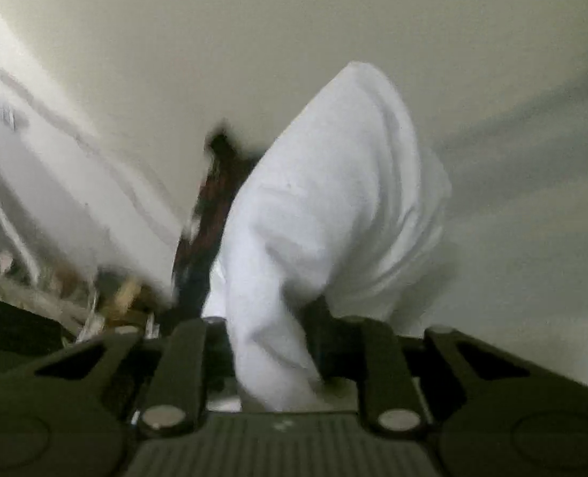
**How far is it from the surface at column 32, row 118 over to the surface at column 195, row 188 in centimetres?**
43.3 cm.

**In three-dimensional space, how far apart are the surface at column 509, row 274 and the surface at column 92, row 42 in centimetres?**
68.0 cm.

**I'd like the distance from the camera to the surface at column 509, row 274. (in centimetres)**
26.4 cm.

